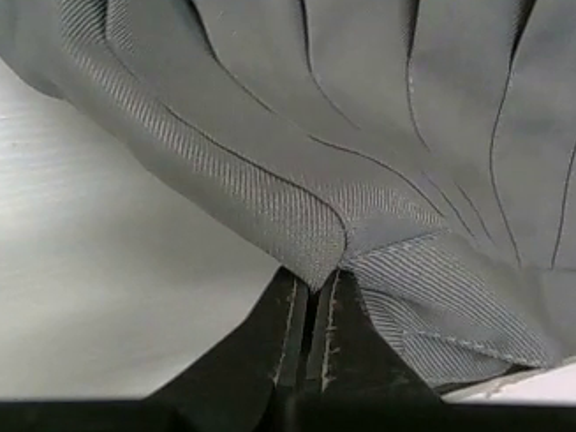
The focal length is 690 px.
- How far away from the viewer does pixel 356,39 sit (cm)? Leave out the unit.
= 25.0
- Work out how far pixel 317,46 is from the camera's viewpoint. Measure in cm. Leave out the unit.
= 24.5
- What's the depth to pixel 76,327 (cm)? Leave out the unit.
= 25.6
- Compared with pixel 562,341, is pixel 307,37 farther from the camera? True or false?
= False.
